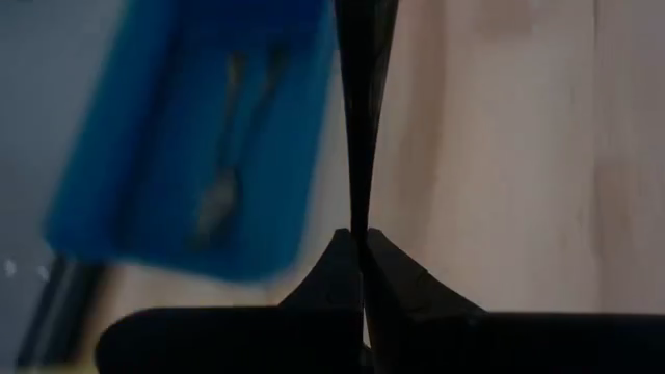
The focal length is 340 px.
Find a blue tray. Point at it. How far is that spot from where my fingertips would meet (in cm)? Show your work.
Where the fingertips would meet: at (365, 249), depth ≈ 11.0 cm
Blue tray: at (197, 135), depth ≈ 30.5 cm
Ahead = object depth - fingertip depth = 30.5 - 11.0 = 19.5 cm
Right of the fingertips ≈ -13.5 cm
Down from the fingertips ≈ -6.9 cm
Total distance = sqrt(ahead^2 + right^2 + down^2) = sqrt(19.5^2 + (-13.5)^2 + (-6.9)^2) = 24.7 cm
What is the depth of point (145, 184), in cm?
30.1
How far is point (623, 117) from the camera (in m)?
0.243
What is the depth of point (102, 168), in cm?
28.4
